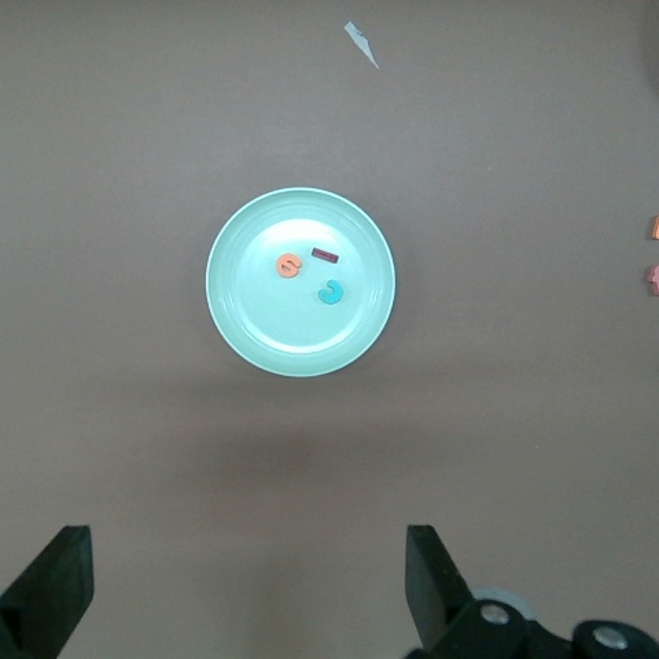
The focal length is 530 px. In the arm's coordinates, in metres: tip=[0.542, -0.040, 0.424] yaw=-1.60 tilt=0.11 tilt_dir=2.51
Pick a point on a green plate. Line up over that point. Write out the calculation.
Green plate: at (299, 321)
Where the gripper would land: (299, 322)
Offset right in the picture ~ 0.001 m
Offset up in the picture ~ 0.000 m
Picture right, in the arm's axes = (cos(yaw), sin(yaw)) = (cos(-1.60), sin(-1.60)) = (-0.029, -1.000)
Picture up, in the arm's axes = (-sin(yaw), cos(yaw)) = (1.000, -0.029)
Move = offset right * picture right + offset up * picture up = 0.001 * (-0.029, -1.000) + 0.000 * (1.000, -0.029) = (0.000, -0.001) m
Target = tip + move = (0.542, -0.040) + (0.000, -0.001) = (0.542, -0.041) m
Distance to move = sqrt(0.000**2 + (-0.001)**2) = 0.001 m
Lined up already (within 0.02 m)? 0.001 < 0.02, so yes
